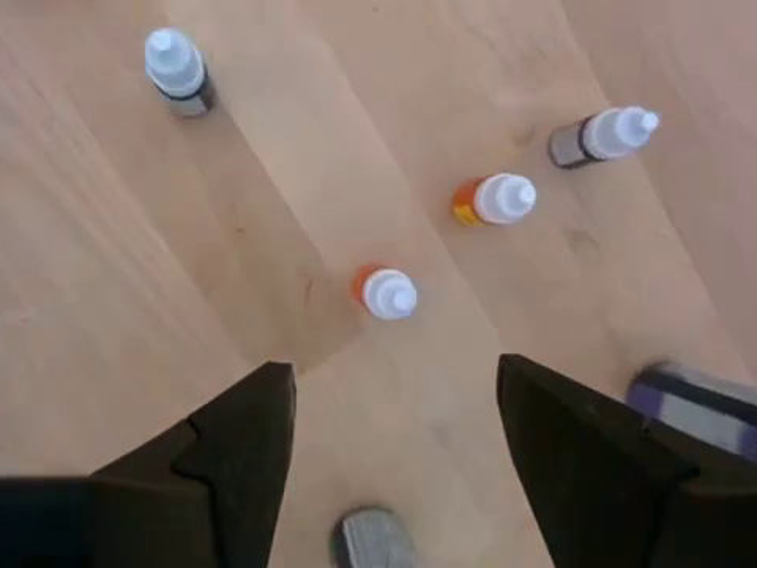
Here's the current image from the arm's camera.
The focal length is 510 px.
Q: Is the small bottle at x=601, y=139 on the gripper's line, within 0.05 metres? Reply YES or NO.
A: NO
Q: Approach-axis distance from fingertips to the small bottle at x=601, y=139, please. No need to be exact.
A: 0.10 metres
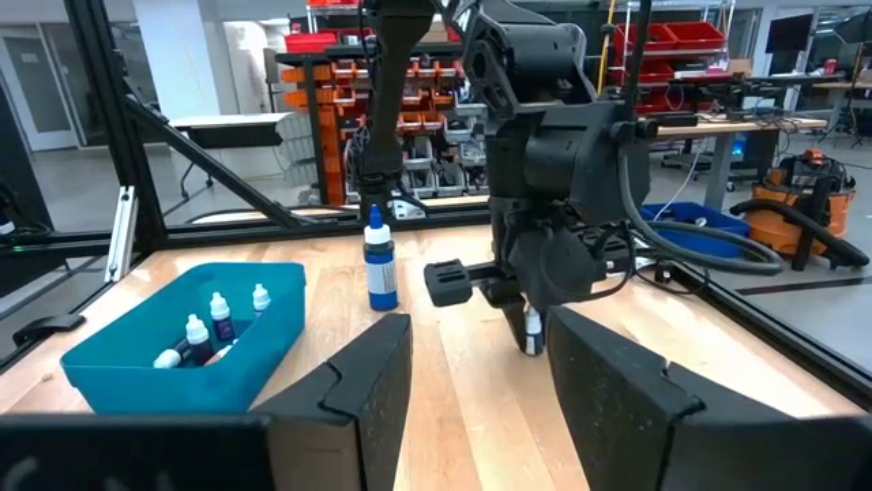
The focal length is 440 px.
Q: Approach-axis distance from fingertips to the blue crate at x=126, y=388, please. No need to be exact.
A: 0.16 metres
